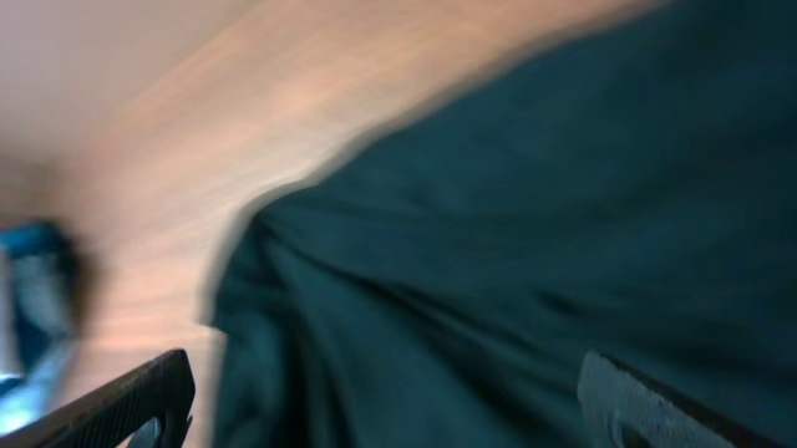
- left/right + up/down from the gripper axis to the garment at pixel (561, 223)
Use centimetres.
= right: 9.0 / down: 2.1
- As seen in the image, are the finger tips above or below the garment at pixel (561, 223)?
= below
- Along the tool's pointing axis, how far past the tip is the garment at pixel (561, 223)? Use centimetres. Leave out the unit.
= 13.0
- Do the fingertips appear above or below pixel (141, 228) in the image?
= below
